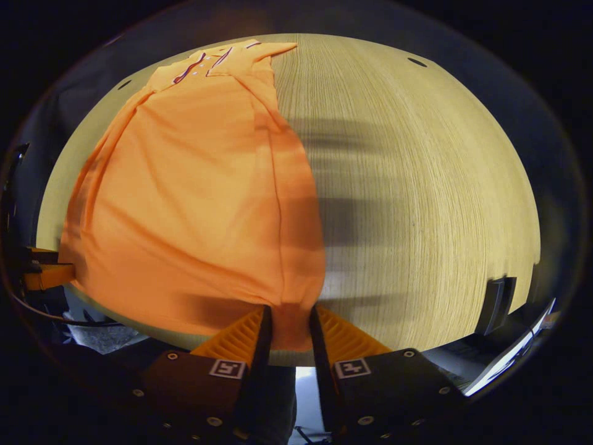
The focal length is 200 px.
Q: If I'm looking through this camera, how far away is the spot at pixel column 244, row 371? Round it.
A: Roughly 6 centimeters from the viewpoint.
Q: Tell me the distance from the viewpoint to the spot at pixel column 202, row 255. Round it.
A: Roughly 14 centimeters from the viewpoint.
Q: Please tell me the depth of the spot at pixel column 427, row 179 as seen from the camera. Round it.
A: It's about 15 centimeters away.
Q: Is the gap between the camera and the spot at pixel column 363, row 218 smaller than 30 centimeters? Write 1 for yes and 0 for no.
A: 1
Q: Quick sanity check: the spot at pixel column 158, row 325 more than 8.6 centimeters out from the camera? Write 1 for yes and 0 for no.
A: 1
